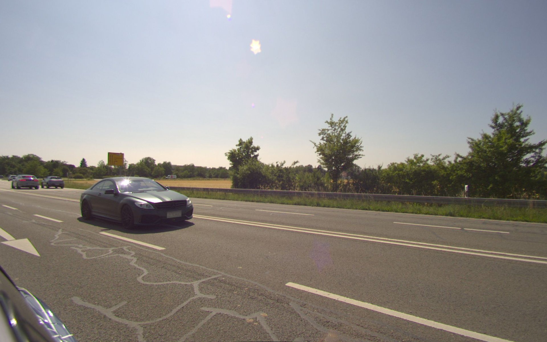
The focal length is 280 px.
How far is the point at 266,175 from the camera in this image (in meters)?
24.2

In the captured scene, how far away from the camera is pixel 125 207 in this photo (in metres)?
8.42

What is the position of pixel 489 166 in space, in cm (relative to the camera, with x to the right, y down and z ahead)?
(1237, -19, 1601)

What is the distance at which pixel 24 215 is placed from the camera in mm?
11137

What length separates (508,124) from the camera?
50.2ft

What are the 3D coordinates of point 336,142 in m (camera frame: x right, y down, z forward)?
(5.29, -2.12, 22.31)

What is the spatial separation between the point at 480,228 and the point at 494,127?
35.2 feet

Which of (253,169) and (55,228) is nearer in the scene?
(55,228)

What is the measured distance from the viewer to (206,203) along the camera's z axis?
17.5 metres

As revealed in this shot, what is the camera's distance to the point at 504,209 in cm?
1118

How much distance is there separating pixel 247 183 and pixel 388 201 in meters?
12.9

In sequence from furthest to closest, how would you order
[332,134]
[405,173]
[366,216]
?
[332,134], [405,173], [366,216]

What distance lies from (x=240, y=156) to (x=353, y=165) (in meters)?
10.5

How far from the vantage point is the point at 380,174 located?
2010cm

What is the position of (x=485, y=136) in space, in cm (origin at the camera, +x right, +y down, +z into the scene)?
(1115, -167, 1470)

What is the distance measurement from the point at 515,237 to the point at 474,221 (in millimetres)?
3609

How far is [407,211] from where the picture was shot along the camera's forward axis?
13.0 m

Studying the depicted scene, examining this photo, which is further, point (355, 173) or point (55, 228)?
point (355, 173)

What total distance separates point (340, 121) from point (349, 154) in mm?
2543

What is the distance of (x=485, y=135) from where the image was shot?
1690 cm

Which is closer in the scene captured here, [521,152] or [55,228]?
[55,228]

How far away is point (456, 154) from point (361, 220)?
1073 centimetres

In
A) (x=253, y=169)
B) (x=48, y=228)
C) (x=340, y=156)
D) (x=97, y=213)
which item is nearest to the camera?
(x=48, y=228)
